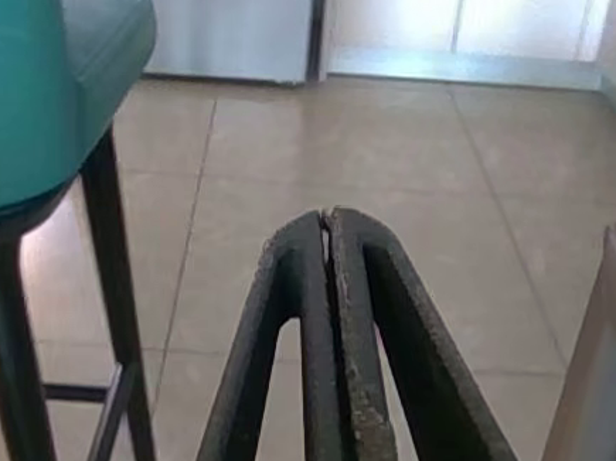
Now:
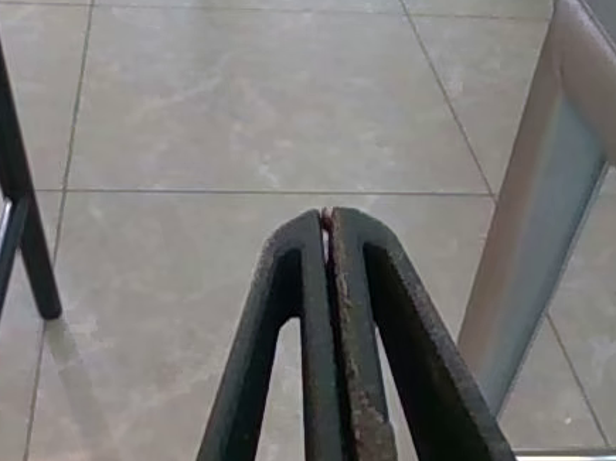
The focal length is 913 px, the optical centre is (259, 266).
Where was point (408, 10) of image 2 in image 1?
[495, 191]
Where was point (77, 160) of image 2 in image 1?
[178, 322]
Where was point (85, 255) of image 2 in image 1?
[181, 413]
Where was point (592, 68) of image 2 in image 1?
out of view
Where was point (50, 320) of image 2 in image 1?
out of view
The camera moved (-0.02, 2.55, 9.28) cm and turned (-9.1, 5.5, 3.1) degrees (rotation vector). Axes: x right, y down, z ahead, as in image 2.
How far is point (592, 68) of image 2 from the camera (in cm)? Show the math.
In image 1: out of view, so can't triangulate
Depth by eye ≈ 41.9 cm
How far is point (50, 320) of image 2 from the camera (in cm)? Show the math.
In image 1: out of view, so can't triangulate
Depth by eye ≈ 106.2 cm
